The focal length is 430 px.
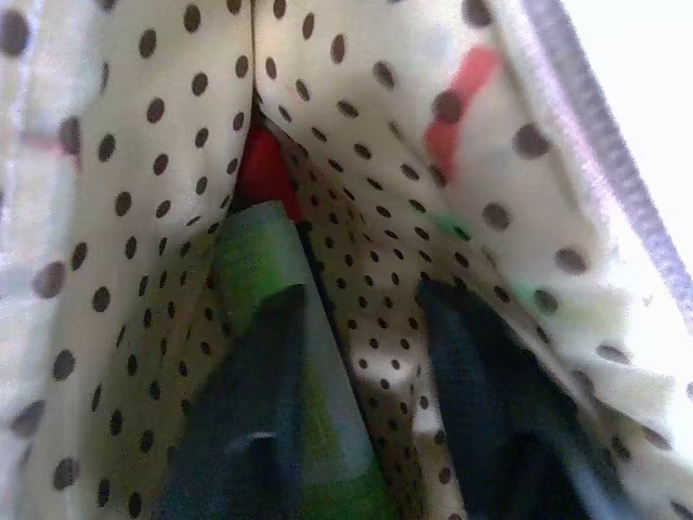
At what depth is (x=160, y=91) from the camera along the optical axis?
0.069 meters

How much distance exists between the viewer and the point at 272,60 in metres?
0.088

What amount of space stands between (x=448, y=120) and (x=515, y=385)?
4.2cm

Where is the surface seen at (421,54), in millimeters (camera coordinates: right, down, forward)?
(11, -29, 60)

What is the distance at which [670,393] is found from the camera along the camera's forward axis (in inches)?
2.37

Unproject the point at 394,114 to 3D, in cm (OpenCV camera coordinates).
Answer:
(0.9, -2.3, 6.9)

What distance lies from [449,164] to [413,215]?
0.029 m

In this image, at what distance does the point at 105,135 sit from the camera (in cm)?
6.1

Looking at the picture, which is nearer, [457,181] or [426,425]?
[457,181]

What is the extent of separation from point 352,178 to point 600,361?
0.062 meters

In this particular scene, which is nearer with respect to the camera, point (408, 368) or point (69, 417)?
point (69, 417)

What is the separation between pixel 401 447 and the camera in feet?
0.385

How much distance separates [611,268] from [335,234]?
73mm

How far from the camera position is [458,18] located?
0.055 m

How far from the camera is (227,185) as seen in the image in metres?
0.103

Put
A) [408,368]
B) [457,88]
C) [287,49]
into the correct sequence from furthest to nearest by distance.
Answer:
[408,368], [287,49], [457,88]

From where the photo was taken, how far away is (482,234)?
0.072 metres

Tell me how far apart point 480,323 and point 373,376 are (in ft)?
0.187

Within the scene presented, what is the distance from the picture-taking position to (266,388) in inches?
2.64

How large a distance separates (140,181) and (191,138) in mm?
15

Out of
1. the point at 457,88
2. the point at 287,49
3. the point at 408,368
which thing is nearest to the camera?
the point at 457,88

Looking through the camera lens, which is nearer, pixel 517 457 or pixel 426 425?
pixel 517 457

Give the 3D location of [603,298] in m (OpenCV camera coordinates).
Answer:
(0.039, 0.006, 0.062)
